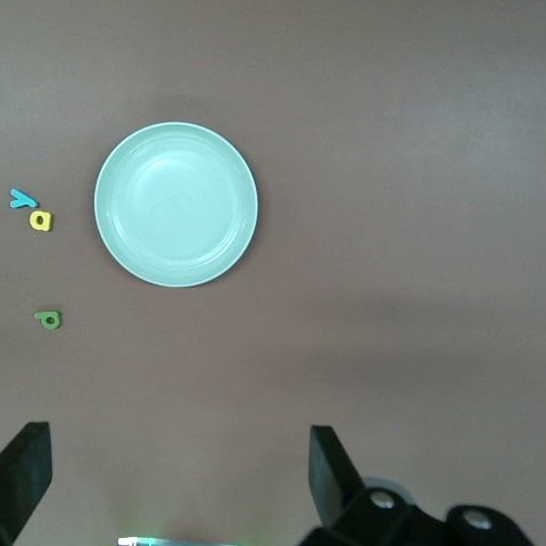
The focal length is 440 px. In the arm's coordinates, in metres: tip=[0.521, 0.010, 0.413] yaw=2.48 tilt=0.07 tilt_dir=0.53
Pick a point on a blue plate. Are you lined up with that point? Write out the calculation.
Blue plate: pixel (176, 201)
Where the gripper would land: (210, 264)
Gap right in the picture: about -0.041 m
Gap up in the picture: about 0.078 m
Picture right, in the arm's axes = (cos(yaw), sin(yaw)) = (cos(2.48), sin(2.48)) = (-0.789, 0.614)
Picture up, in the arm's axes = (-sin(yaw), cos(yaw)) = (-0.614, -0.789)
Move = gap right * picture right + gap up * picture up = -0.041 * (-0.789, 0.614) + 0.078 * (-0.614, -0.789) = (-0.016, -0.087) m
Target = tip + move = (0.521, 0.010) + (-0.016, -0.087) = (0.505, -0.077) m
Length of the move = sqrt((-0.016)^2 + (-0.087)^2) = 0.088 m
Lined up (within 0.02 m)? 0.088 >= 0.02, so no
